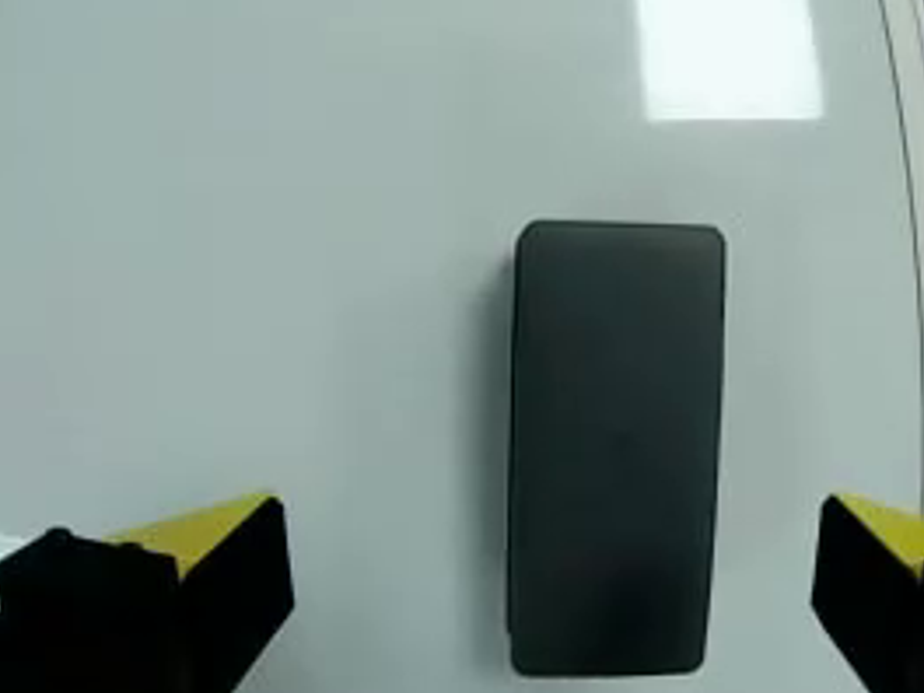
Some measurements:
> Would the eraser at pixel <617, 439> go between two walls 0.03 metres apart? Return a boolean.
False
